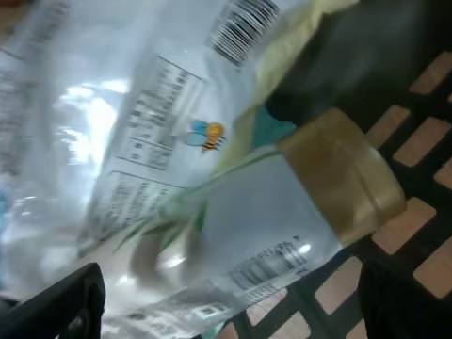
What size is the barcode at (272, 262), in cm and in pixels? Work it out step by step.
True size ≈ 2.5 cm
Endpoints: (233, 281), (297, 251)
Size in the image = √((297 − 233)² + (281 − 251)²) = 71 px
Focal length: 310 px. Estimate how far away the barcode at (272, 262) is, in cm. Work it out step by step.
Depth = focal length × true size / size in the image = 310 × 2.5 / 71 = 10.9 cm
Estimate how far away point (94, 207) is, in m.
0.124
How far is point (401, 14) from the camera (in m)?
0.163
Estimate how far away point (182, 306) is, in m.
0.118
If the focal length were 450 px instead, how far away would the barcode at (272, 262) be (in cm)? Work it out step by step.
Depth = focal length × true size / size in the image = 450 × 2.5 / 71 = 15.8 cm
